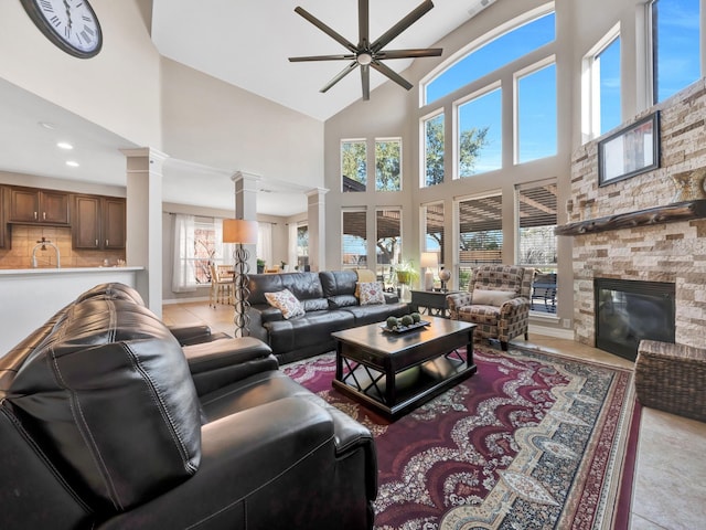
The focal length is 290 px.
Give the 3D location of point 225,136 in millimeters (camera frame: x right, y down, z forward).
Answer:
(-1972, -1989, 4449)

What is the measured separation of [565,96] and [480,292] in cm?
295

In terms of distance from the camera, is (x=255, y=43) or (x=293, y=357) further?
(x=255, y=43)

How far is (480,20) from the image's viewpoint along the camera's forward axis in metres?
4.83

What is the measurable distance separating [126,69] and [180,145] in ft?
3.07

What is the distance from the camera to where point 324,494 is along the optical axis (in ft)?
3.06

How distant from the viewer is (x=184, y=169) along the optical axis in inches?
173

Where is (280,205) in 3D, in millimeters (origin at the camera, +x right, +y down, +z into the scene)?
(-1858, -1518, 7391)

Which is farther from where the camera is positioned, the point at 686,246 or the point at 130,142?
the point at 130,142

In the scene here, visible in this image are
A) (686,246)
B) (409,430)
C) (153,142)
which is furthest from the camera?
(153,142)

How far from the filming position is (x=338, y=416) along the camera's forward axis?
1.17m

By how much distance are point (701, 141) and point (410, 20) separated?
2681 mm

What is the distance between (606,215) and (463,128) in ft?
9.34

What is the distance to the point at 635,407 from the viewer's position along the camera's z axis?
2074 mm

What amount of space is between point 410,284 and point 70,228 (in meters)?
6.24

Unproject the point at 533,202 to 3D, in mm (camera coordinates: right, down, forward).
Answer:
(2763, -955, 4402)

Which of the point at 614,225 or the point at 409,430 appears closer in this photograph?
the point at 409,430

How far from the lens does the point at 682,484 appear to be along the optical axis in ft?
4.62

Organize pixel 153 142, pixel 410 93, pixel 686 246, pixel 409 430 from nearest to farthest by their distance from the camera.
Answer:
1. pixel 409 430
2. pixel 686 246
3. pixel 153 142
4. pixel 410 93

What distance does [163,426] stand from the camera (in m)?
0.67

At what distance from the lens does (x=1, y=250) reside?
14.8 ft

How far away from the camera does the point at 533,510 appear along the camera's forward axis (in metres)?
1.28

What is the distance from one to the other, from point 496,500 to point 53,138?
5.27m
